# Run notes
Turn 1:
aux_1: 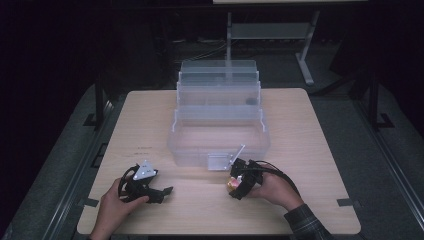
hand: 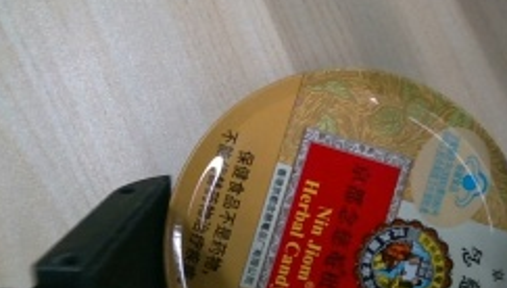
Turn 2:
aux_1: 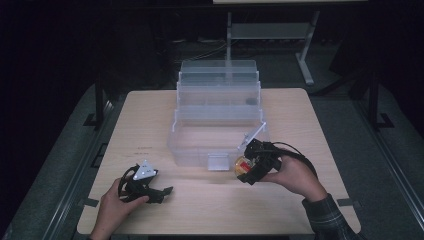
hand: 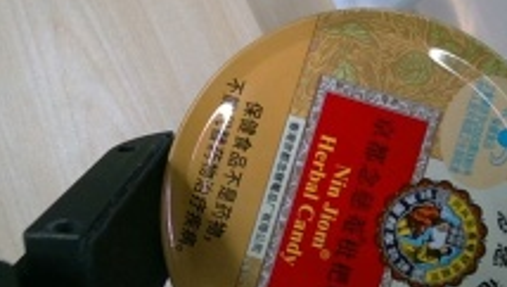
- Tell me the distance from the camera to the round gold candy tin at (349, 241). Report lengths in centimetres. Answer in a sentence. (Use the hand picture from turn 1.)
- The depth of the round gold candy tin at (349, 241) is 7.2 centimetres.
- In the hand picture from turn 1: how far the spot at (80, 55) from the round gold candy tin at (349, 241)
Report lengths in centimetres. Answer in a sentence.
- Measured in 3D, the distance from the spot at (80, 55) to the round gold candy tin at (349, 241) is 8.4 centimetres.
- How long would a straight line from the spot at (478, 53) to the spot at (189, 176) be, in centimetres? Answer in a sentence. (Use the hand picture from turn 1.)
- From the spot at (478, 53) to the spot at (189, 176) it is 7.7 centimetres.
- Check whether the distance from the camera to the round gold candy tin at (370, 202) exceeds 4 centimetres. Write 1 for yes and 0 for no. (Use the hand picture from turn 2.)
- 1
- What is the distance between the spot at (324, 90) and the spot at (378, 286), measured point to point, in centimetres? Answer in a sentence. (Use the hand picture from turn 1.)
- Going straight from the spot at (324, 90) to the spot at (378, 286) covers 3.3 centimetres.
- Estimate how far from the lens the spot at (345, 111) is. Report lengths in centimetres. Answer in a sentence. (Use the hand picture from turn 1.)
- The estimated depth of the spot at (345, 111) from the camera is 7.5 centimetres.
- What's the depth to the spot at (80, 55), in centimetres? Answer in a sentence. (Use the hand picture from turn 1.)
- In camera coordinates, the spot at (80, 55) has a depth of 11.9 centimetres.
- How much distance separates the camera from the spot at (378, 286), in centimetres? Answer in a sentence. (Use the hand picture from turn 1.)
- The camera sees the spot at (378, 286) at a depth of 7.1 centimetres.
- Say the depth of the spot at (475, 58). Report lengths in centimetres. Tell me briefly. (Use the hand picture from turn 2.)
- The camera depth at the spot at (475, 58) is 7.2 centimetres.
